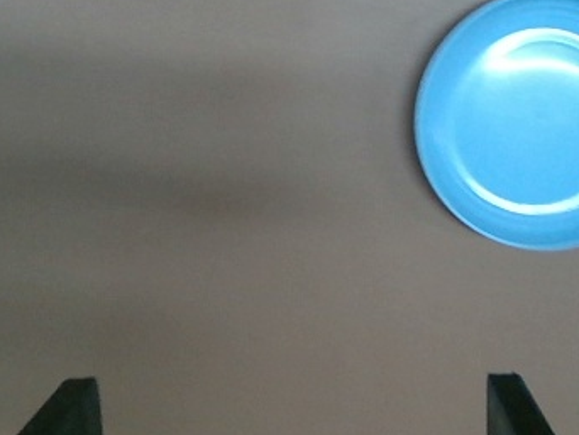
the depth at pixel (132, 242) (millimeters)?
approximately 548 millimeters

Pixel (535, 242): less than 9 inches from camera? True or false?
false

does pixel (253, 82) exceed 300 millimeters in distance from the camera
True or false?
true

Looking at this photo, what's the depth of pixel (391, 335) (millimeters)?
approximately 550 millimeters

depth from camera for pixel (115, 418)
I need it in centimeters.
approximately 59.4 centimeters

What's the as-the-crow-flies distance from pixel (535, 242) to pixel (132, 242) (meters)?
approximately 0.320 meters

